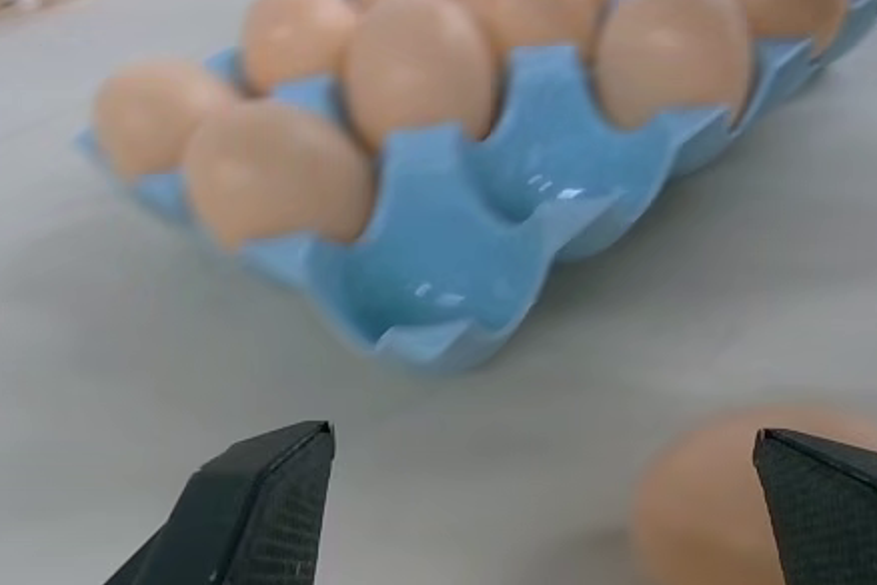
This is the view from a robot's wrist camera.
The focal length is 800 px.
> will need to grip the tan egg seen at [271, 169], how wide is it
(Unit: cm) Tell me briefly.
4.3 cm, roughly.
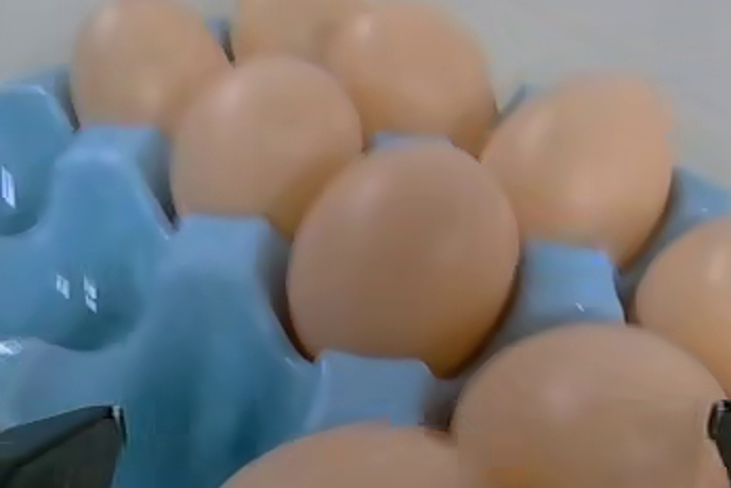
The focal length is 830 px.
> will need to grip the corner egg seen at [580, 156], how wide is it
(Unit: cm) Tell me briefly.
3.8 cm, roughly.
